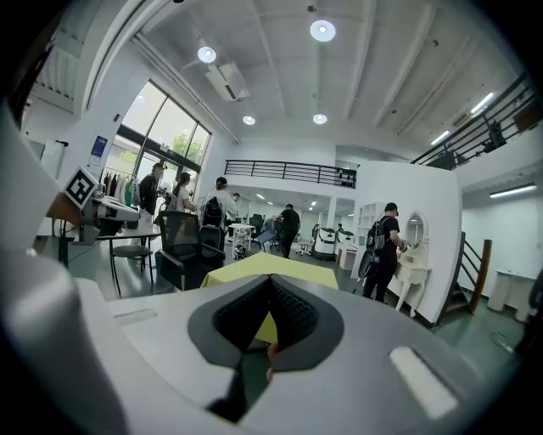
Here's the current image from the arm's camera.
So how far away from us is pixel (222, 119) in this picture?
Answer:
Maybe 4.95 metres.
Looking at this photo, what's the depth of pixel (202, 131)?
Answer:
Roughly 4.75 metres.
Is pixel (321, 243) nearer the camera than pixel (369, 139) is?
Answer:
yep
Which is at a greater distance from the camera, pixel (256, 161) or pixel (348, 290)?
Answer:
Pixel (256, 161) is deeper.
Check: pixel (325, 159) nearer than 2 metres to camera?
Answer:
nope
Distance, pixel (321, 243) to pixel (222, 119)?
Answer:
Approximately 6.60 metres.
